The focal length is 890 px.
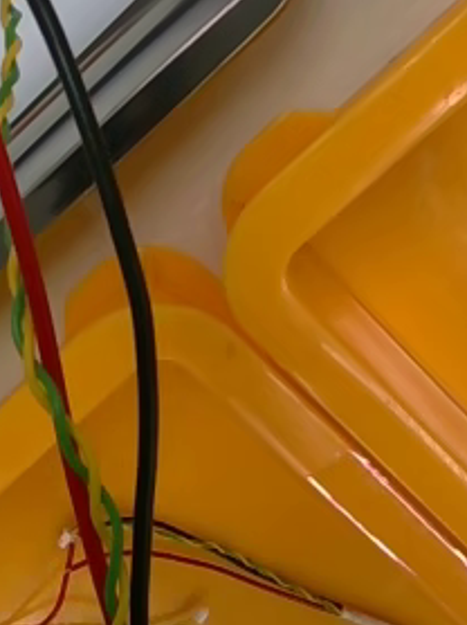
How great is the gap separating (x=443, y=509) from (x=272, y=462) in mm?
75

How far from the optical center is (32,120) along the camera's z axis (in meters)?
0.241

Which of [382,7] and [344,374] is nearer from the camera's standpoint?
[344,374]

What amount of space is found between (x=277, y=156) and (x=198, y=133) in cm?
2.4

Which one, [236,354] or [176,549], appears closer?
[236,354]

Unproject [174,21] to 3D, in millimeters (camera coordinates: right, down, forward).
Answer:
(-15, -76, 227)

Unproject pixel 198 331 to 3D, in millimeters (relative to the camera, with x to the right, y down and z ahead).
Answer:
(-8, 4, 210)

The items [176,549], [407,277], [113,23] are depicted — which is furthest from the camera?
[176,549]

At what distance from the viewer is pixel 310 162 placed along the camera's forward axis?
19.7 cm

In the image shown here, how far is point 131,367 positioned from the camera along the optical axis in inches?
8.30

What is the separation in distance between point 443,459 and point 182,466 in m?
0.096

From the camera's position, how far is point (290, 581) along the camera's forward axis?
321 mm

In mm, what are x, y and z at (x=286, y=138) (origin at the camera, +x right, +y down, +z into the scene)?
(15, -50, 256)

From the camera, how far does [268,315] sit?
210 mm

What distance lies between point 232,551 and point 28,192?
15.2 cm

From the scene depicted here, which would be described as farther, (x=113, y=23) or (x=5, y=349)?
(x=5, y=349)

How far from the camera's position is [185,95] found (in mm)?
221

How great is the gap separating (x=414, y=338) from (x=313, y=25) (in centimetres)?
10.4

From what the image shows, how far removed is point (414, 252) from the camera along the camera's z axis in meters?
0.280

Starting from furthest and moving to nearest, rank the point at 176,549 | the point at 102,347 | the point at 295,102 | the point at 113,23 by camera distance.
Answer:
the point at 176,549 → the point at 295,102 → the point at 113,23 → the point at 102,347

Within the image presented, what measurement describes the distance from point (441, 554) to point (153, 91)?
0.141 m

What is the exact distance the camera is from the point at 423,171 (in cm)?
27.0

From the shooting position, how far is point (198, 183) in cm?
26.4
